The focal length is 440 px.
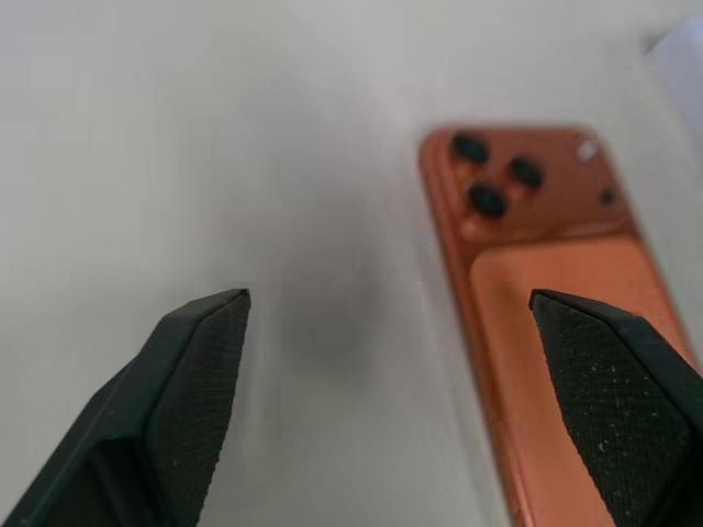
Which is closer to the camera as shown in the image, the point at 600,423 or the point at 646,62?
the point at 600,423

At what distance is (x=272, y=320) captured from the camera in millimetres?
117

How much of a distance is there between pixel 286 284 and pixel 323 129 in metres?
0.058

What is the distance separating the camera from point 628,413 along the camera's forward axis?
67 mm

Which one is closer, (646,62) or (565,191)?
(565,191)

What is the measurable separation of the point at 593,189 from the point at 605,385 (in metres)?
0.103

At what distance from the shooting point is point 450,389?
0.414ft

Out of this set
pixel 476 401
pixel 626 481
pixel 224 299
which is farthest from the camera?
pixel 476 401

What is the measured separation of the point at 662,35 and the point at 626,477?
0.799ft

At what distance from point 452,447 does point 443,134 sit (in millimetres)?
98

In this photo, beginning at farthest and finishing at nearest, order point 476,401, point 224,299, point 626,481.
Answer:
point 476,401, point 224,299, point 626,481

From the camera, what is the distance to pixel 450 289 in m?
0.133

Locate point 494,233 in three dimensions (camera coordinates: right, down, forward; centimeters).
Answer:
(4.5, -1.0, 13.5)

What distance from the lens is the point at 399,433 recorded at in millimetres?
117

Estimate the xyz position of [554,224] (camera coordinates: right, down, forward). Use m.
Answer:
(0.067, -0.014, 0.144)

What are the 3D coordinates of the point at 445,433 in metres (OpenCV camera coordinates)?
(0.026, 0.047, 0.121)

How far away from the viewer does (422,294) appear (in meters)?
0.136

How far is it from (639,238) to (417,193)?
0.265 feet

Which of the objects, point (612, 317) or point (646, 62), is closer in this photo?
point (612, 317)

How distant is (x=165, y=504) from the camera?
0.197 ft

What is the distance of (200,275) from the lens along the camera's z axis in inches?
4.57

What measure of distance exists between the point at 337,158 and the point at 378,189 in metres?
0.017

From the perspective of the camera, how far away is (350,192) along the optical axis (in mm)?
142
